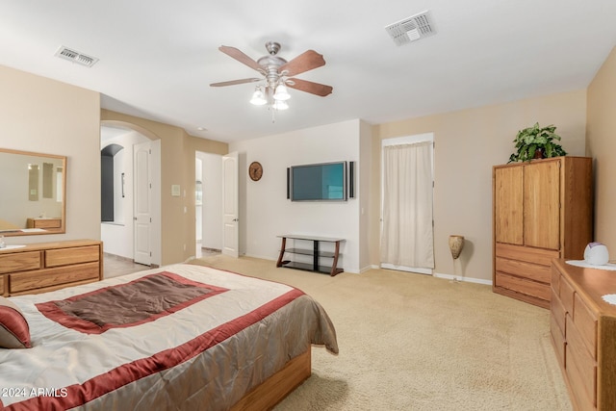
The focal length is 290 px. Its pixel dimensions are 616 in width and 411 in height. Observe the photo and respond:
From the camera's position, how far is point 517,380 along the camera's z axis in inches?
80.7

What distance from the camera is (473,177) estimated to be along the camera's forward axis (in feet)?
14.6

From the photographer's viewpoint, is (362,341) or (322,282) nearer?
(362,341)

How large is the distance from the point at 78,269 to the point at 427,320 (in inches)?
151

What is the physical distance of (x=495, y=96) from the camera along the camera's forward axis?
392cm

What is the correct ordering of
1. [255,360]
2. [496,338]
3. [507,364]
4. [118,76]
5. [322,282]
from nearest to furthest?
[255,360]
[507,364]
[496,338]
[118,76]
[322,282]

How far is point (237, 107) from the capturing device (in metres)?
4.34

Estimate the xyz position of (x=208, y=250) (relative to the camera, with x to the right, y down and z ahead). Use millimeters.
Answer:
(-2508, 1139, 7383)

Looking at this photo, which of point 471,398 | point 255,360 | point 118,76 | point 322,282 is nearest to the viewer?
point 255,360

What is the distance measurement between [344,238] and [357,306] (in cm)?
183

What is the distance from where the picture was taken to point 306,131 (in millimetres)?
5629

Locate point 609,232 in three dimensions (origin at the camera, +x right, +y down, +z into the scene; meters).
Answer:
(2.90, 0.26, 2.82)

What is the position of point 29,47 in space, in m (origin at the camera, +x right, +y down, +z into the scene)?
(-2.55, -1.44, 2.68)

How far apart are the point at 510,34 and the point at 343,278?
3.62 m

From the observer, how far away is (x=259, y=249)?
641 cm

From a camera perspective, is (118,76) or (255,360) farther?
(118,76)

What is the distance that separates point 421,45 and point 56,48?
131 inches

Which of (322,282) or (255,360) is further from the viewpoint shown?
(322,282)

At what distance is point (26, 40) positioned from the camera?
8.43 ft

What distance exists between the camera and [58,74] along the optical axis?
324 centimetres

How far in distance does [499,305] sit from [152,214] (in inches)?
222

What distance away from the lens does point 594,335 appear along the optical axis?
55.6 inches

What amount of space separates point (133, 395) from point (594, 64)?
4.57 m
